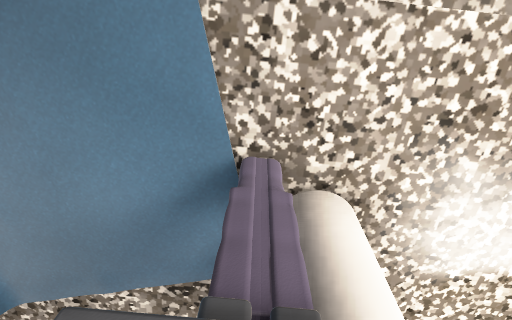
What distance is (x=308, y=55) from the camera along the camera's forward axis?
152 millimetres

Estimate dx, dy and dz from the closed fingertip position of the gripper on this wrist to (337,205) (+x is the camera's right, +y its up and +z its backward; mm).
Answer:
(44, -19, 2)

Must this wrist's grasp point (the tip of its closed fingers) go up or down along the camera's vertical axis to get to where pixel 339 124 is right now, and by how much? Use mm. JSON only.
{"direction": "up", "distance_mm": 26}

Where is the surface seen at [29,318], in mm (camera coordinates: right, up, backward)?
(-180, -126, -235)

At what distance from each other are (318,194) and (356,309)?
0.246 ft

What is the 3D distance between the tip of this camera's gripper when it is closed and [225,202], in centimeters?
3.5

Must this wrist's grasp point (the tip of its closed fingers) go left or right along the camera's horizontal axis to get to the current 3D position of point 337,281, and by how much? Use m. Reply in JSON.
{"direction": "right", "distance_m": 0.030}

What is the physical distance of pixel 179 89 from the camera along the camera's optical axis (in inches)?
6.28

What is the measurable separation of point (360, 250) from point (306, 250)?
0.025m

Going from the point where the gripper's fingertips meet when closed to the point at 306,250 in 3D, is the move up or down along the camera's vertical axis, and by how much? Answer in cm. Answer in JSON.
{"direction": "down", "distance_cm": 3.6}

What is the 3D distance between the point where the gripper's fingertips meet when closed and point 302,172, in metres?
0.028

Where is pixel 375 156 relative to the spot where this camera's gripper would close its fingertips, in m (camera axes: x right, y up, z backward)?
(0.068, 0.008, -0.006)

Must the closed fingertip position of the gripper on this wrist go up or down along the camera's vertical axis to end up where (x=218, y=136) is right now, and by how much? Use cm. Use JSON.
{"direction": "up", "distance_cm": 2.0}

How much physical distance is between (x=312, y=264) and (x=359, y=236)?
0.035 meters

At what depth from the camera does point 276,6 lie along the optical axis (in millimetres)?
144

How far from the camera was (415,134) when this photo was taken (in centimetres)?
16.8

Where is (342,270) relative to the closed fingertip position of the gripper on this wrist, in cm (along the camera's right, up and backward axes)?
(3.3, -3.9, 4.6)

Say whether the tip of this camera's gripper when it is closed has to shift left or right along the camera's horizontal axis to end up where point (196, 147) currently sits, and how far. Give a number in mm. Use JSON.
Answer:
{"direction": "left", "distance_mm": 37}

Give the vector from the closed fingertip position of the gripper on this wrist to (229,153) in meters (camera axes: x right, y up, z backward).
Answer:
(-0.018, 0.010, -0.005)

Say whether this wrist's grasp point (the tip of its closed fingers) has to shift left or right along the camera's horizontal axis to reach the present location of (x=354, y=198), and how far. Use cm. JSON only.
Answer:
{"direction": "right", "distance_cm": 6.0}
